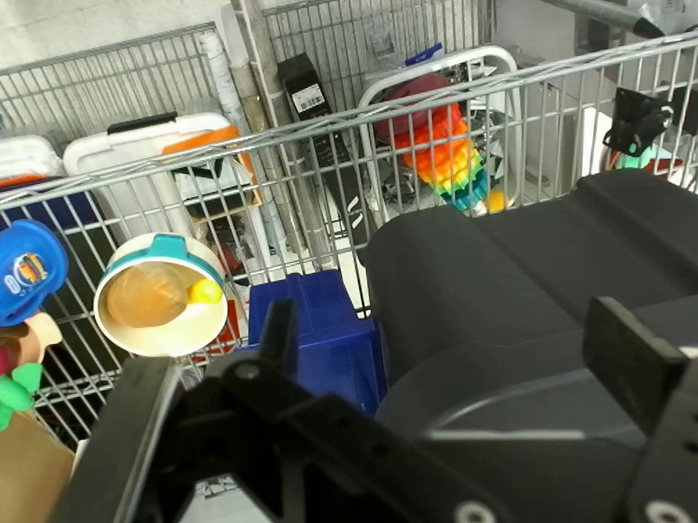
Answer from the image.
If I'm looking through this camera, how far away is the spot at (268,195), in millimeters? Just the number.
1155
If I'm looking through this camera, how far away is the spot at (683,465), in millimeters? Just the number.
79
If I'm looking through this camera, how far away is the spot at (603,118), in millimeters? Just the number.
838
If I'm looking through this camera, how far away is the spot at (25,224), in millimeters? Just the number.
488
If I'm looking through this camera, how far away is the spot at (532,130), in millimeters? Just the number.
1037
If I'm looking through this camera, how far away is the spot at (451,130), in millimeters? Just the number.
915
